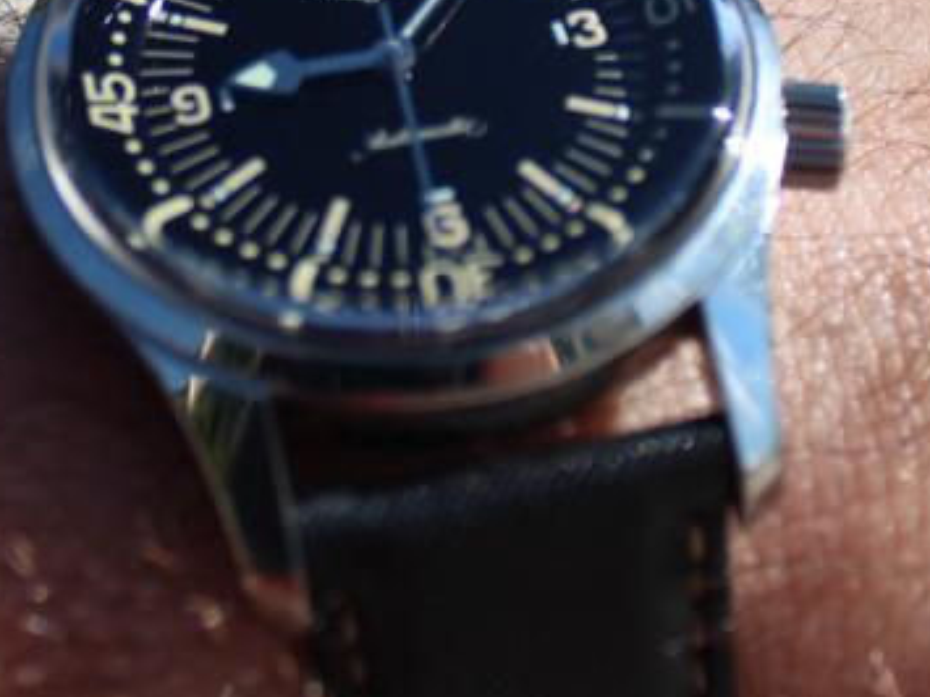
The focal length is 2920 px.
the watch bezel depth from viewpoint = 0.157 m.
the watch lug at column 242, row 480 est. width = 0.004 m.
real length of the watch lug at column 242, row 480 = 0.016 m.
